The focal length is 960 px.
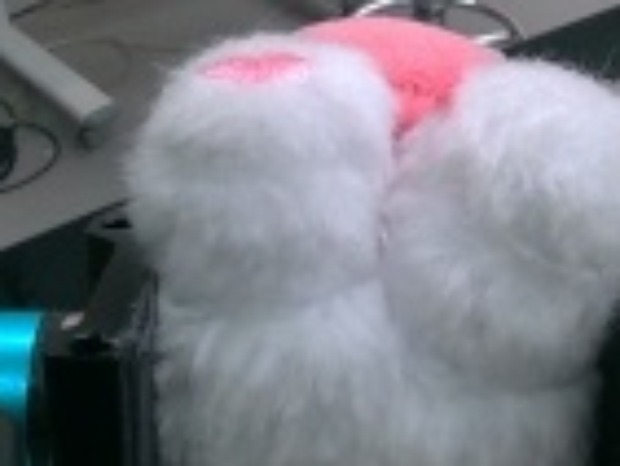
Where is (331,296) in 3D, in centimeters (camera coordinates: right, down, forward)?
(0.2, 0.5, 8.0)

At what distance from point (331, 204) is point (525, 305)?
0.058 ft

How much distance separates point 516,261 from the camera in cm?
7.8

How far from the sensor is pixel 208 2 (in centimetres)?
198.4

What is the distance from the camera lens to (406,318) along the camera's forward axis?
79 millimetres

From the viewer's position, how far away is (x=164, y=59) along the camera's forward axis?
5.966ft

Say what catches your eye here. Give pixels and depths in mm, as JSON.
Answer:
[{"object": "plush toy", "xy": [397, 340], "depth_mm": 80}]

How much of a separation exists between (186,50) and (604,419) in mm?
1819

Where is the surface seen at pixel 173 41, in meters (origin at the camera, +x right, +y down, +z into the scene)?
(-0.272, -0.379, 1.874)

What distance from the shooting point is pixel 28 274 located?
0.204 meters

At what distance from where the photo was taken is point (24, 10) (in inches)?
77.74

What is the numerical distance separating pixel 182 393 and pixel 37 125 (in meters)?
1.663

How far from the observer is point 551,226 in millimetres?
76

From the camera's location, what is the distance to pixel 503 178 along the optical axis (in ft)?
0.252

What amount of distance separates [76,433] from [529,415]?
0.038m
